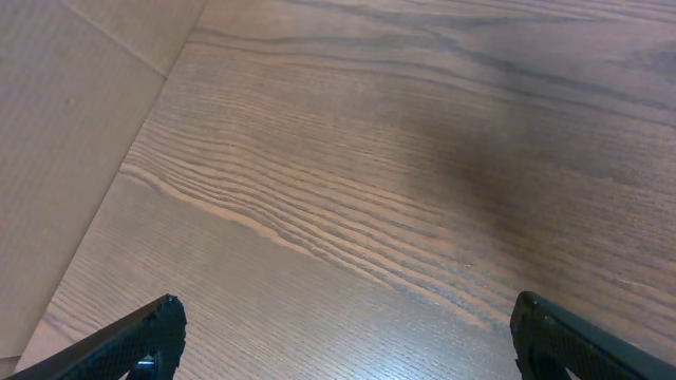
In this picture, how far from the camera is pixel (247, 15)?
A. 205 mm
B. 43 mm
C. 93 mm
D. 450 mm
Answer: D.
In this picture, how far from the camera is pixel (565, 247)?
A. 126 mm
B. 263 mm
Answer: B.
In this picture, how far from the camera is pixel (113, 268)?
A. 669 mm
B. 390 mm
Answer: B.
In this picture, how far from the camera is pixel (581, 300)?
A. 171 mm
B. 79 mm
C. 250 mm
D. 116 mm
Answer: C.
In this picture, how far from the camera is pixel (203, 127)?
A. 414 mm
B. 730 mm
C. 234 mm
D. 1287 mm
Answer: A.
